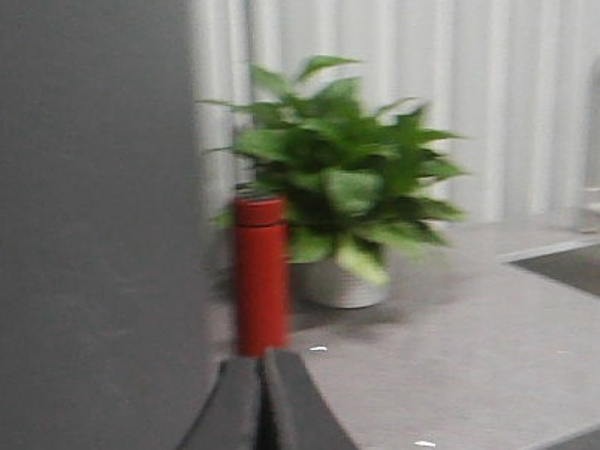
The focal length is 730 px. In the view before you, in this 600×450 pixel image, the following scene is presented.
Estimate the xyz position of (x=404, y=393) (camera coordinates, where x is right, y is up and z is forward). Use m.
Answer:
(0.127, -0.206, 0.913)

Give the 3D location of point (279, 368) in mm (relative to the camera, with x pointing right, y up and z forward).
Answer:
(-3, -21, 107)

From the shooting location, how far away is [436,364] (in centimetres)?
98.8

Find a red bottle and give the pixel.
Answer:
(261,277)

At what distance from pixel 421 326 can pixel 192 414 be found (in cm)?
78.3

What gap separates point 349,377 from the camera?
951 millimetres

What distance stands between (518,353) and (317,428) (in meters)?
0.985

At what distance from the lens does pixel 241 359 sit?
0.111 metres

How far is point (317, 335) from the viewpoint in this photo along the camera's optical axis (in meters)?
1.059

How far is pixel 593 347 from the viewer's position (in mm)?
1044

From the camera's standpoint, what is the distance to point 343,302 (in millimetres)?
1139

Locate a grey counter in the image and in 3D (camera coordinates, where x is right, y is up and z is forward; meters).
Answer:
(496, 381), at (0.245, -0.196, 0.944)

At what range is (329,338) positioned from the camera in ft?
3.444

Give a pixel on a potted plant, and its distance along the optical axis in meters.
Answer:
[340, 181], 1.026 meters

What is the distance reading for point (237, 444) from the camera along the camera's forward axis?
0.086 metres

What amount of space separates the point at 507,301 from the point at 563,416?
1.057 feet
